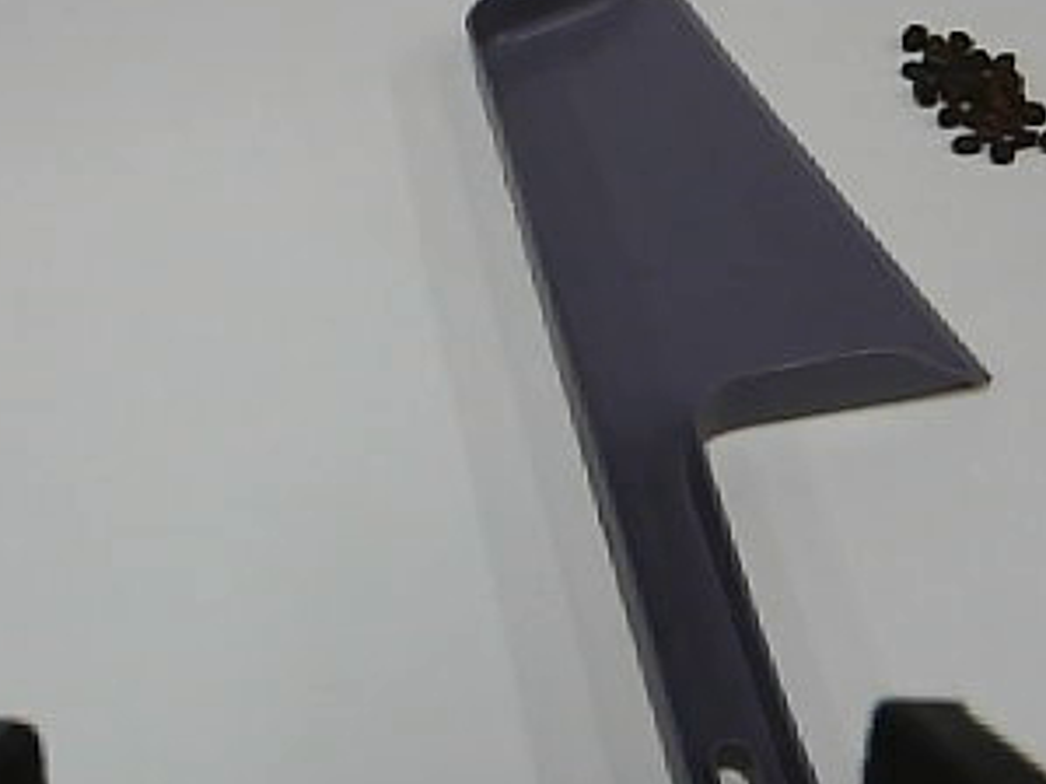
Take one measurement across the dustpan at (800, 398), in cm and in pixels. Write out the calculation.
Real size ≈ 11.1 cm
Opposite edges: (585, 458), (966, 352)
Size in pixels = √((966 − 585)² + (458 − 352)²) = 395 px
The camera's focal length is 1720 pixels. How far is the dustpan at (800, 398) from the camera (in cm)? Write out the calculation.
Distance from the camera = focal length × real size ÷ size in pixels = 1720 × 11.1 ÷ 395 = 48.3 cm
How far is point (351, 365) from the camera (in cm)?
49.1
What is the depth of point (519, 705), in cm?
41.1
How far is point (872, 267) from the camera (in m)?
0.497
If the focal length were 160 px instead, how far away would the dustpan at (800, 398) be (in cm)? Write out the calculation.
Distance from the camera = focal length × real size ÷ size in pixels = 160 × 11.1 ÷ 395 = 4.5 cm
